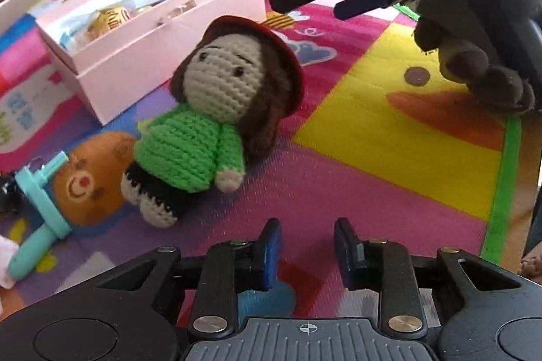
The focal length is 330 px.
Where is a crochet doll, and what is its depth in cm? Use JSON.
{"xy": [233, 91], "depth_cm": 17.2}
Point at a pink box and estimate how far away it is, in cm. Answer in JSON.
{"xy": [120, 67], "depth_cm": 22.2}
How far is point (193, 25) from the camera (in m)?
0.261
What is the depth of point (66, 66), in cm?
21.1
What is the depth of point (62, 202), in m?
0.183
